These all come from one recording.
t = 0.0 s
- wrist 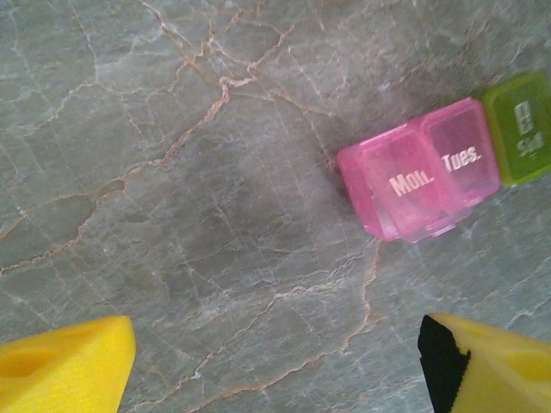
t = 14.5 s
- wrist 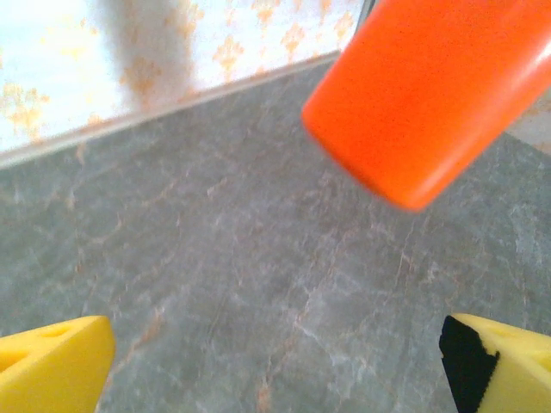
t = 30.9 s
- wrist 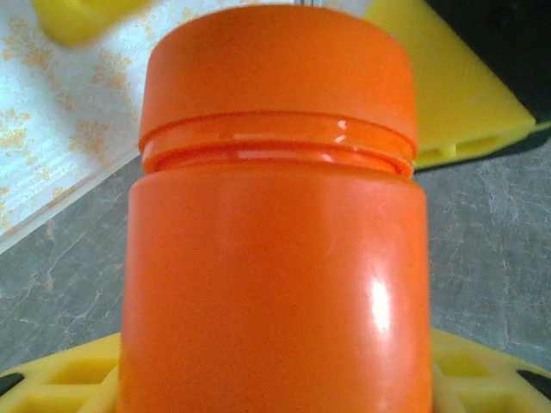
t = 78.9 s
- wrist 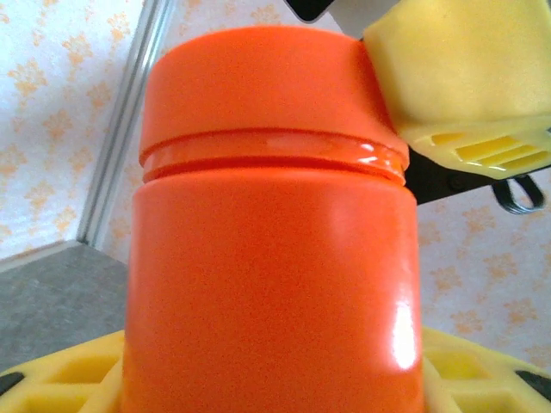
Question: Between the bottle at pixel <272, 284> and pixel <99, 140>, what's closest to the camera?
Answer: bottle at pixel <272, 284>

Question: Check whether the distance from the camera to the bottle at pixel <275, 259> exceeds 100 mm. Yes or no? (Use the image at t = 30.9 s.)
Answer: no

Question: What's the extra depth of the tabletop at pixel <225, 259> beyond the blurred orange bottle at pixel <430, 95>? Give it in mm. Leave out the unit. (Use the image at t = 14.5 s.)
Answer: 229

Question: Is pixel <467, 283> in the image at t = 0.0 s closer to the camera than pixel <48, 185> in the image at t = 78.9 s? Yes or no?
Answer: yes

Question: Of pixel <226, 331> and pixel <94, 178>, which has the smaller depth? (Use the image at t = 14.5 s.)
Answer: pixel <226, 331>

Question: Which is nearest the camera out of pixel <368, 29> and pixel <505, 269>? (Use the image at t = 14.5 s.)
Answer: pixel <368, 29>

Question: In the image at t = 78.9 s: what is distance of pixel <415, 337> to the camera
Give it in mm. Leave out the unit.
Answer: 57

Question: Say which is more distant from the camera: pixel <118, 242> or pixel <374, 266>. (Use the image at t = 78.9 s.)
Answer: pixel <118, 242>

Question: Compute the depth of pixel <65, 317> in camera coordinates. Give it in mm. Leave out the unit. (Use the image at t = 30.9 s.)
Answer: 327

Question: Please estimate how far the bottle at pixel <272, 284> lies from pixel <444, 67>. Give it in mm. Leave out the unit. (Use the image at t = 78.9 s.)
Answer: 46

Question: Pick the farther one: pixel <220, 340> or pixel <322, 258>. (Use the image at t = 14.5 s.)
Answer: pixel <322, 258>

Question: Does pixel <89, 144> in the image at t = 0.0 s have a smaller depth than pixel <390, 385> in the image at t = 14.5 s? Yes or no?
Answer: yes

